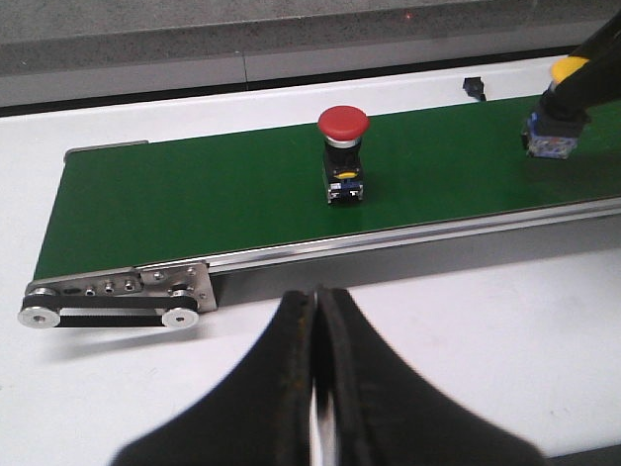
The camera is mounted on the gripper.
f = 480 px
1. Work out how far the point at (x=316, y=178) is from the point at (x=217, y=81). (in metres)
It comes to 0.289 metres.
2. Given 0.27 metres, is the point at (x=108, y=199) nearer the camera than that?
no
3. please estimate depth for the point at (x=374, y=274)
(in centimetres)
Roughly 44.0 centimetres from the viewpoint.
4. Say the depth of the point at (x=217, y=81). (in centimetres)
The point at (x=217, y=81) sits about 63.3 centimetres away.
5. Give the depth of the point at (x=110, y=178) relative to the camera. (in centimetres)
Around 43.5 centimetres.
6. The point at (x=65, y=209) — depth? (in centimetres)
Approximately 41.3 centimetres.
